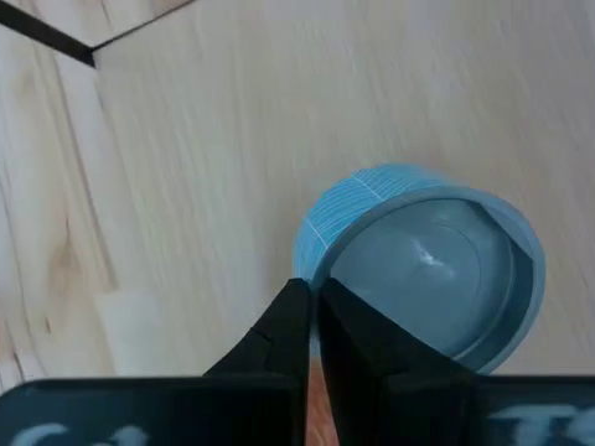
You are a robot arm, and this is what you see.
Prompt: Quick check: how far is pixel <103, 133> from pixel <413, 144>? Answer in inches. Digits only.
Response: 7.3

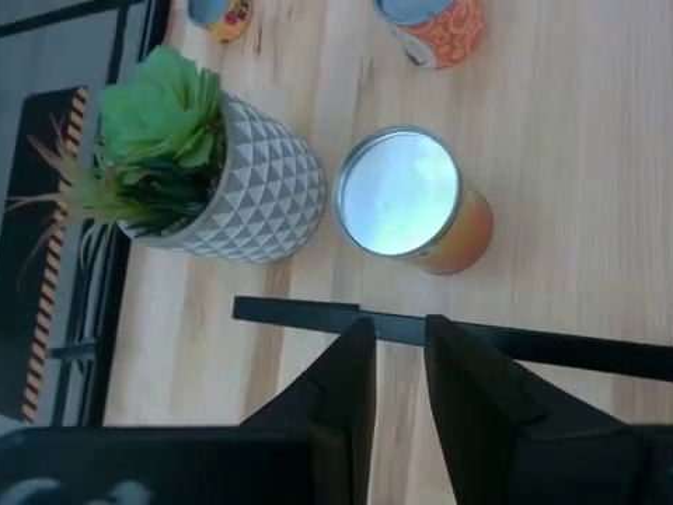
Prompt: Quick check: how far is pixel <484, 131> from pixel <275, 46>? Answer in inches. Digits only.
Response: 10.3

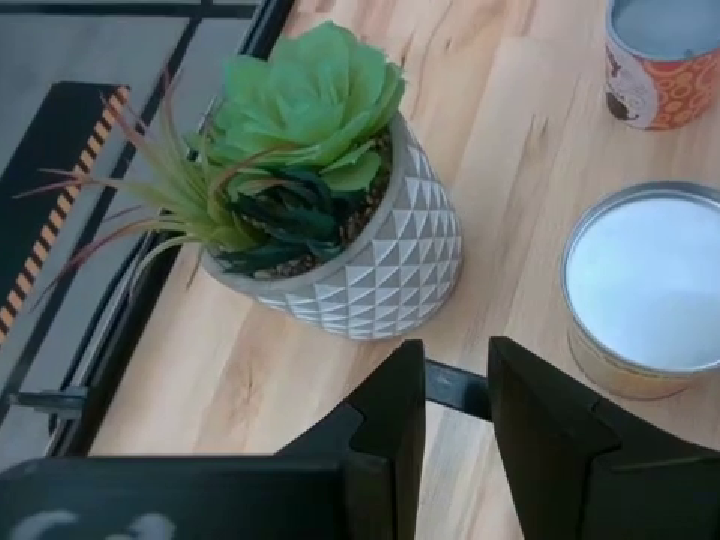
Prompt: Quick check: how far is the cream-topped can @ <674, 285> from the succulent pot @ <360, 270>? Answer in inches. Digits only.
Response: 5.4

